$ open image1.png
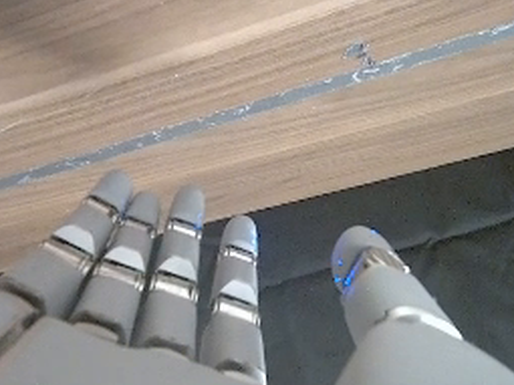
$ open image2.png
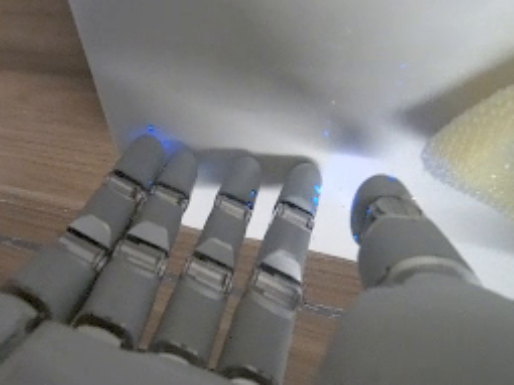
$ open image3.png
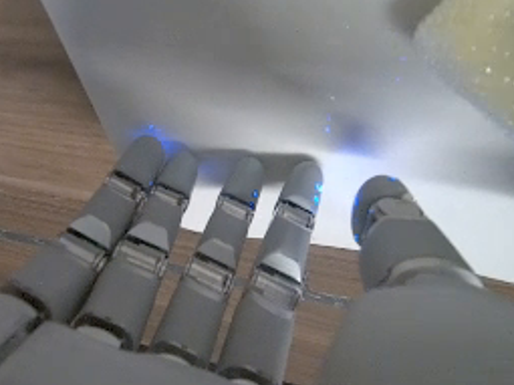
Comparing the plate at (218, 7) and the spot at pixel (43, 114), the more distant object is the spot at pixel (43, 114).
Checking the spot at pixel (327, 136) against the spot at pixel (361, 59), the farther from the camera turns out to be the spot at pixel (327, 136).
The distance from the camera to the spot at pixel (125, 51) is 16cm.
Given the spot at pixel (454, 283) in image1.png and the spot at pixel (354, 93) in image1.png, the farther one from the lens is the spot at pixel (454, 283) in image1.png.
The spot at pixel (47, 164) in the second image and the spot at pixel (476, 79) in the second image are 21cm apart.
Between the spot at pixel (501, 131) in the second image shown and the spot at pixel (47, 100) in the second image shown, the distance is 18cm.
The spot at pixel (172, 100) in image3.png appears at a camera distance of 18cm.
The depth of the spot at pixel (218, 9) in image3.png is 14cm.
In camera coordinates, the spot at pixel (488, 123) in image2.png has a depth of 14cm.
